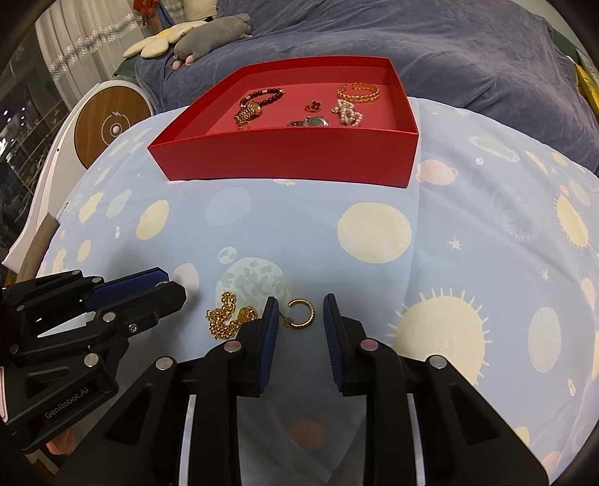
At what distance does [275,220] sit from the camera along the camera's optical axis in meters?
0.164

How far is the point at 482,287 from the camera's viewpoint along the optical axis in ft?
0.362

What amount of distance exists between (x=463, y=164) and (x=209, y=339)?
0.802ft

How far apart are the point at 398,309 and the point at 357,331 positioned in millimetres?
41

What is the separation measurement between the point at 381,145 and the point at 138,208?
0.808 ft

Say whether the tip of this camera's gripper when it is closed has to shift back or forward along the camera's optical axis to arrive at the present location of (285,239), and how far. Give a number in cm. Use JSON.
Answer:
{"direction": "forward", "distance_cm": 2.5}

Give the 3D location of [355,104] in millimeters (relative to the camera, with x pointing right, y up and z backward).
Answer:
(70, 173, -245)

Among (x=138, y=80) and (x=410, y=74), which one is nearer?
(x=410, y=74)

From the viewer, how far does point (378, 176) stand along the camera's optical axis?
6.26 inches

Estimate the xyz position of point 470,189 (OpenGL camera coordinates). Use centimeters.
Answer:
(14.0, 4.4, -14.8)

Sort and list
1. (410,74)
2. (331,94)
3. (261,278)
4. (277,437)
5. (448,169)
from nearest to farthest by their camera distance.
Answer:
(277,437) → (261,278) → (448,169) → (331,94) → (410,74)

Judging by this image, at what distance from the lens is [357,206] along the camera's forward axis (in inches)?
6.26

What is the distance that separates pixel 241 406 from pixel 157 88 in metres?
1.306

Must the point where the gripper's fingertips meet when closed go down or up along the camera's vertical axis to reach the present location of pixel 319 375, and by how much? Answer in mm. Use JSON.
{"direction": "down", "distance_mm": 33}

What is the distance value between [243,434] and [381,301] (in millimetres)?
109

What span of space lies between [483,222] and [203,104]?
330mm

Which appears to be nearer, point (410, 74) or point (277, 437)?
point (277, 437)

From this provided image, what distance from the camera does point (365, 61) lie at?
0.250 m

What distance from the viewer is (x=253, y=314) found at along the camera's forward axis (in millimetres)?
130

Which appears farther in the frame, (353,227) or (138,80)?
(138,80)

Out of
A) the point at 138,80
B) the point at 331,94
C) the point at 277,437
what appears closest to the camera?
the point at 277,437

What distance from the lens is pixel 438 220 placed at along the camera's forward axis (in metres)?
0.141

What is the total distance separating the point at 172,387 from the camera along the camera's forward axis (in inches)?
2.18

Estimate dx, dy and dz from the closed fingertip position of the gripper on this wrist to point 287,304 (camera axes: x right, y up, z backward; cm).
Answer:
(-0.8, 0.1, -0.1)

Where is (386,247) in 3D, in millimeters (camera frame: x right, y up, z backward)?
(55, -3, -139)

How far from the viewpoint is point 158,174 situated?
237mm

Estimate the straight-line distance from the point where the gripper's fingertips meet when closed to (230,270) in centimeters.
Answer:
5.5
